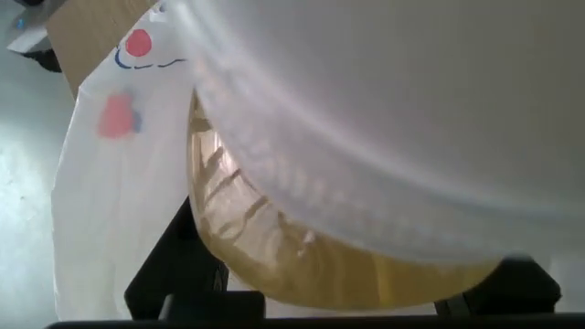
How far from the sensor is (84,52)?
0.319 metres

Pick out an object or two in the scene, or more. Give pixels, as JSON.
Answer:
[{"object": "bottle", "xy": [347, 265]}]

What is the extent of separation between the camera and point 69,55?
0.327 metres
